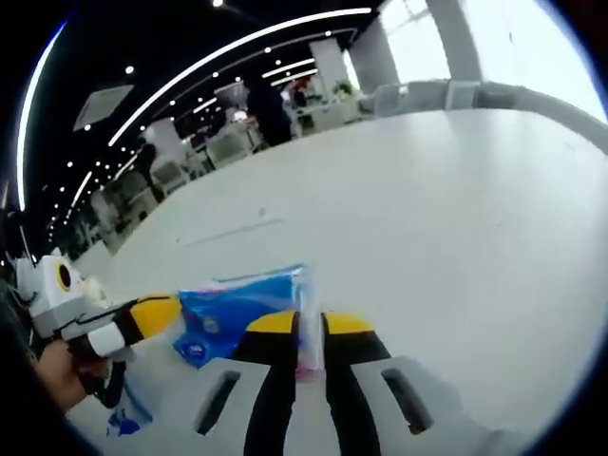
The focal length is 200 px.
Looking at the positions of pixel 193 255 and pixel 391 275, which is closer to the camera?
pixel 391 275

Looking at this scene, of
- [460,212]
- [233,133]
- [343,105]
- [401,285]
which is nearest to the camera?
[401,285]

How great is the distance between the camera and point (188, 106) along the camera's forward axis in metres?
3.70

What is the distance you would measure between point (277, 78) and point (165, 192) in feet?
13.10

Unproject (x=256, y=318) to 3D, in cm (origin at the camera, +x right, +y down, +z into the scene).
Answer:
(-3.5, 6.5, 12.5)

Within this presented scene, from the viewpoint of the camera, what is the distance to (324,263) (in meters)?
0.19

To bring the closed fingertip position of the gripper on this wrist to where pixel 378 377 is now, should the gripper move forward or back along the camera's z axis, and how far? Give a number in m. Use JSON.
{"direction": "back", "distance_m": 0.076}

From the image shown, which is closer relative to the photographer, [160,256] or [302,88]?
[160,256]

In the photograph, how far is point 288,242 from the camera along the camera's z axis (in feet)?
0.77

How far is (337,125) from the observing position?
2.57 metres

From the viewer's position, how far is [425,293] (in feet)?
0.42

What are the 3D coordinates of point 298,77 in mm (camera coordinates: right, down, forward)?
(-241, -3771, 4170)

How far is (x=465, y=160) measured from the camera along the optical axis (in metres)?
0.26

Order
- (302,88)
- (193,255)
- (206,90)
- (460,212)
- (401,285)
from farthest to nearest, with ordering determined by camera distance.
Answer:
(302,88)
(206,90)
(193,255)
(460,212)
(401,285)

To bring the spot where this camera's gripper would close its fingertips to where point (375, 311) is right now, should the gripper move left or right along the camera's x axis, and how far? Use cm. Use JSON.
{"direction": "right", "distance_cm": 3.8}

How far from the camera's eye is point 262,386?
50 millimetres

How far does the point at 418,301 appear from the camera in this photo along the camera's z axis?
12.5 cm

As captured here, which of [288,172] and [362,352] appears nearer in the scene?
[362,352]

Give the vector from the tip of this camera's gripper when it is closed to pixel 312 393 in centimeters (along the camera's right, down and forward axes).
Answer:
(-0.9, 5.2, -3.3)

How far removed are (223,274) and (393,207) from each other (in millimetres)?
218

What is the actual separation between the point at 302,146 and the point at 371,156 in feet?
1.04

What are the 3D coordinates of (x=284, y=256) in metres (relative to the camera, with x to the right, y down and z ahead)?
(-0.026, 0.035, 0.215)

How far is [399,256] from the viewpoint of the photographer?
16.6 centimetres

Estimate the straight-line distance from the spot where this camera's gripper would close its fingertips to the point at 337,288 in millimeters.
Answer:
36

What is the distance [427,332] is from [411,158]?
31.1 cm

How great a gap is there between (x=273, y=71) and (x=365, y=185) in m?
5.42

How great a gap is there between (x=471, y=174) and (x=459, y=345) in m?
0.25
